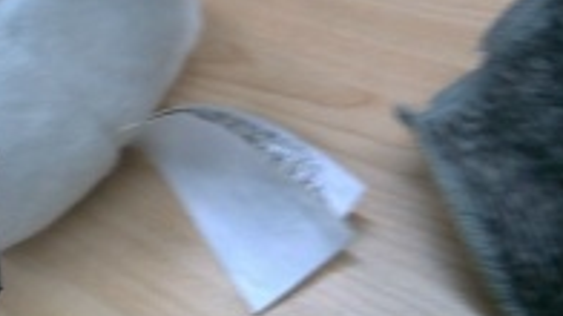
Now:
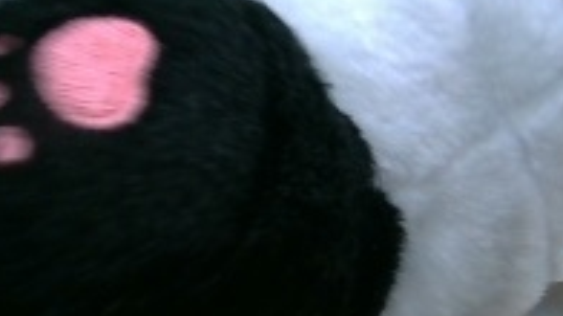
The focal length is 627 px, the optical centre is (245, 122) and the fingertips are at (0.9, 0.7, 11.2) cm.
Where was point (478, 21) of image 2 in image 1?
out of view
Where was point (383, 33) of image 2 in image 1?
out of view
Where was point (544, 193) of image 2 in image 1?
[44, 59]
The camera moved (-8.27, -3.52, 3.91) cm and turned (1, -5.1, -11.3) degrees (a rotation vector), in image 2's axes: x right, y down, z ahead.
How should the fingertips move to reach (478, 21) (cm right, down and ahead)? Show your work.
Same point in image 1: out of view, so can't triangulate
Estimated depth ≈ 9.5 cm
Right of the camera = (x - centre x) * depth / focal length = (478 - 245) * 9.5 / 627 = 3.5 cm
Down from the camera = (y - centre y) * depth / focal length = (21 - 122) * 9.5 / 627 = -1.5 cm
Offset = (right, down, depth) - fingertips = (3.5, -1.5, 9.5) - (0.9, 0.7, 11.2) = (2.6, -2.2, -1.7) cm
Would closing now pinch that exact spot? no
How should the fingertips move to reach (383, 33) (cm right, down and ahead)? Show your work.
Same point in image 1: out of view, so can't triangulate
Estimated depth ≈ 9.3 cm
Right of the camera = (x - centre x) * depth / focal length = (383 - 245) * 9.3 / 627 = 2.0 cm
Down from the camera = (y - centre y) * depth / focal length = (33 - 122) * 9.3 / 627 = -1.3 cm
Offset = (right, down, depth) - fingertips = (2.0, -1.3, 9.3) - (0.9, 0.7, 11.2) = (1.1, -2.0, -1.9) cm
Would closing now pinch that exact spot? no
